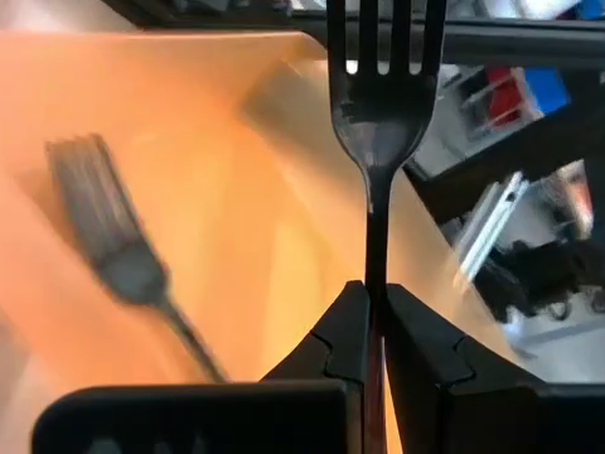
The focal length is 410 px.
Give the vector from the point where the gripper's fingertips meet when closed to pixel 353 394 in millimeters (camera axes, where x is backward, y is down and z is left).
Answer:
(73, -5, 15)

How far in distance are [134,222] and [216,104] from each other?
0.09 metres

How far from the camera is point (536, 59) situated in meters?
0.23

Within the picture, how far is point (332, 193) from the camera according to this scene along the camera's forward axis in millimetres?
279

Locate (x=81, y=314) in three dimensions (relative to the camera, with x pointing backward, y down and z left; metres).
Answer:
(-0.149, 0.031, 0.077)

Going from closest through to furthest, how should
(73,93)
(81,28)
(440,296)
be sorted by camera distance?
(73,93), (81,28), (440,296)

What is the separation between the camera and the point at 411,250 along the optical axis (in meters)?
0.26

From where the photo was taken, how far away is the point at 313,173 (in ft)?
0.90

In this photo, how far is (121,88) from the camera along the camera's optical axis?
0.520 feet

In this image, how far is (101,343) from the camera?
15.0 centimetres

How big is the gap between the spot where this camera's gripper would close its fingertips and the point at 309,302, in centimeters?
12.5

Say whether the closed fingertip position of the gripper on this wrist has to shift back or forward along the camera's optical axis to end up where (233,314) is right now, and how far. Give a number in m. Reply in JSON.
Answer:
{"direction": "forward", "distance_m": 0.084}

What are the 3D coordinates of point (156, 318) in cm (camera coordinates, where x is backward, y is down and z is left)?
(-16.6, 3.6, 5.7)

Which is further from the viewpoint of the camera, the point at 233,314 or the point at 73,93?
the point at 233,314

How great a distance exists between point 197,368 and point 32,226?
8.0 cm

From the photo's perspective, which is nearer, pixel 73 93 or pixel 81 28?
pixel 73 93

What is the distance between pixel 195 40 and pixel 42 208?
3.31 inches

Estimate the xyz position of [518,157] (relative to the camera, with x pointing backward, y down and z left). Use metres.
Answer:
(-0.293, -0.053, -0.162)

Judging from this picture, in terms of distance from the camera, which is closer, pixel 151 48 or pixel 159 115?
pixel 151 48

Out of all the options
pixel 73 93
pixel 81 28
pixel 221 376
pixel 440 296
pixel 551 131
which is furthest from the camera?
pixel 551 131

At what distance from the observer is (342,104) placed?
95mm

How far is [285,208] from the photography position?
0.25 meters

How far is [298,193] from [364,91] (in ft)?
0.56

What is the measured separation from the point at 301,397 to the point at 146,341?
0.14 m

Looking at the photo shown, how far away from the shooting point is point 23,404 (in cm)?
12.8

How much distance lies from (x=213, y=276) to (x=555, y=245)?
17.41 inches

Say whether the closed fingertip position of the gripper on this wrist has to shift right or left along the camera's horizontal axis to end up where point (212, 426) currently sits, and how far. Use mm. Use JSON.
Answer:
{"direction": "left", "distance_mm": 28}
